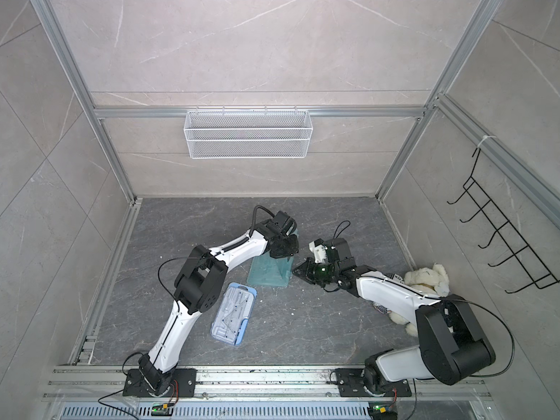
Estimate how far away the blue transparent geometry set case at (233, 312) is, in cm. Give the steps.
Actual size ≈ 20.2 cm
Opposite edges: (222, 341), (244, 284)
Size in the image = sqrt((244 - 222)^2 + (341 - 284)^2) = 61 px
Focal length ≈ 260 px
Depth = focal length * actual size / size in the image = 260 * 20.2 / 61 = 86.1 cm
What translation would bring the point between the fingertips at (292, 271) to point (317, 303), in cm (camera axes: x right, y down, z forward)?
8.8, 11.4, 1.0
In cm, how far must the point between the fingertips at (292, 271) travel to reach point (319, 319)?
17.8
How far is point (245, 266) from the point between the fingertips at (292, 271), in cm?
19.0
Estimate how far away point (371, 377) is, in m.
0.655
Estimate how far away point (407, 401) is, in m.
0.718
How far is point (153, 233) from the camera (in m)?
1.104
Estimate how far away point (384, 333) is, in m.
0.849
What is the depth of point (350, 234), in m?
1.093
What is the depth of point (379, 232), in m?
1.110
